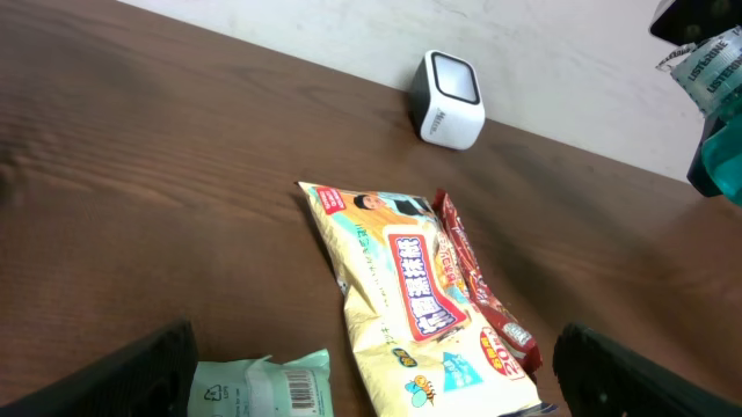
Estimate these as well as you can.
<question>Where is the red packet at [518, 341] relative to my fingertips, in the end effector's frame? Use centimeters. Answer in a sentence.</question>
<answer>It's 10.7 centimetres to the right, 13.7 centimetres down and 13.5 centimetres forward in the gripper's frame.</answer>
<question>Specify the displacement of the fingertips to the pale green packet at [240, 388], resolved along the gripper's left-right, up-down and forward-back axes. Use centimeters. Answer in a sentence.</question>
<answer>The fingertips will meet the pale green packet at [240, 388] after a gripper-frame move of 6.7 centimetres to the left, 9.3 centimetres down and 5.9 centimetres forward.</answer>
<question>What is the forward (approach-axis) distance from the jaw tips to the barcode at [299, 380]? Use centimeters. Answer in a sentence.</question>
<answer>The gripper's remaining advance to be level with the barcode at [299, 380] is 7.2 centimetres.</answer>
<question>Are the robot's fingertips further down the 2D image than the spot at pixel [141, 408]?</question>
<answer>No.</answer>
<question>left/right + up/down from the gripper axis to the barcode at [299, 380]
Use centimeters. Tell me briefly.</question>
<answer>You'd move 4.0 centimetres to the left and 10.3 centimetres down.</answer>
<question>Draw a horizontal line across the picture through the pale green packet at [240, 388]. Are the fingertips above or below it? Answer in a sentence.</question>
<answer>In the picture, the fingertips are above the pale green packet at [240, 388].</answer>
